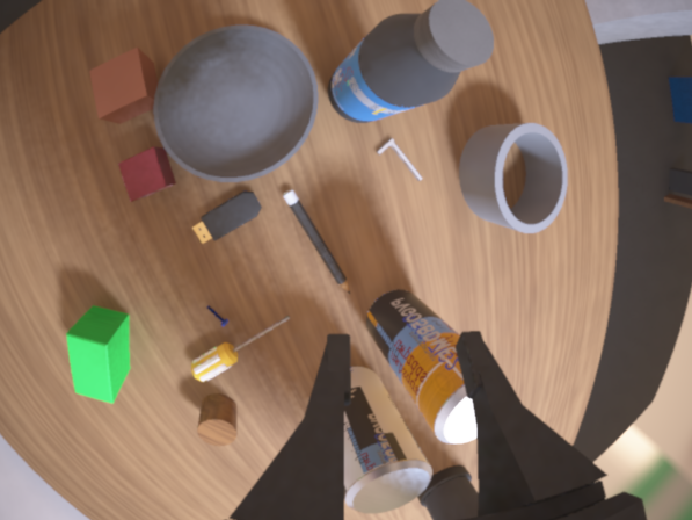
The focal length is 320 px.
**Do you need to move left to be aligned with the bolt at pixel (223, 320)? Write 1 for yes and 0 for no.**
1

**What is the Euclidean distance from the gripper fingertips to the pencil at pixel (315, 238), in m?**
0.144

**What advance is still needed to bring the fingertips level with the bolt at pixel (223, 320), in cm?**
9.1

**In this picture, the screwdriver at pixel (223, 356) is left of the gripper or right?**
left

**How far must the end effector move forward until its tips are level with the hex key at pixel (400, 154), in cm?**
17.1

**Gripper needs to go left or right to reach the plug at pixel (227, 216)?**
left

